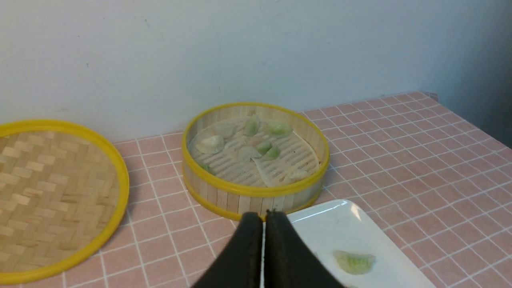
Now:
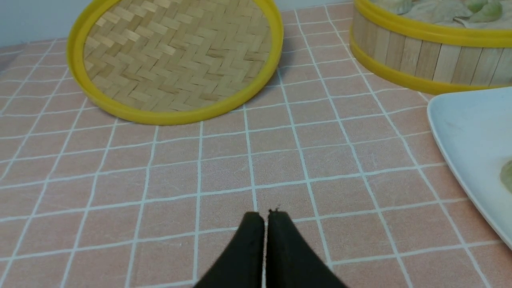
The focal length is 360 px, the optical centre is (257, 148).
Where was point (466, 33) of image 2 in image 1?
[252, 189]
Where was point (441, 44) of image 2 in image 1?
[238, 195]
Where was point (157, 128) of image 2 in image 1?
[20, 286]
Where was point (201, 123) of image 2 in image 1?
[63, 274]
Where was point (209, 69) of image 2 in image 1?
[65, 216]
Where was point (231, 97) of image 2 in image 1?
[88, 246]
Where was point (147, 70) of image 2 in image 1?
[4, 225]
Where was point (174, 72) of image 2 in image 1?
[31, 223]
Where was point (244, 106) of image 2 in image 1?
[100, 250]
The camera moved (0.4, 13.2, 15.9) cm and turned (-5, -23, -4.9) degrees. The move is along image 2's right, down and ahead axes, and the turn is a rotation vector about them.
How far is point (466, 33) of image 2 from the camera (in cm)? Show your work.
Same point in image 1: (252, 189)
Lens distortion: small
Corrected for the turn = (252, 189) rotated by (5, 23, 4.9) degrees = (401, 165)
Disparity in y = 165 - 33 = 132 px
Pixels from centre = 165 - 148 = 17 px
Depth = (focal length * move down - pixels from centre * move ahead) / disparity = (360 * 13.2 - 17 * 15.9) / 132 = (4752 - 270.3) / 132 = 4481.7 / 132 = 34.0 cm
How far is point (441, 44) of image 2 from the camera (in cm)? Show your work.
Same point in image 1: (238, 195)
Lens distortion: small
Corrected for the turn = (238, 195) rotated by (5, 23, 4.9) degrees = (384, 169)
Disparity in y = 169 - 44 = 125 px
Pixels from centre = 169 - 148 = 21 px
Depth = (focal length * move down - pixels from centre * move ahead) / disparity = (360 * 13.2 - 21 * 15.9) / 125 = (4752 - 333.9) / 125 = 4418.1 / 125 = 35.3 cm
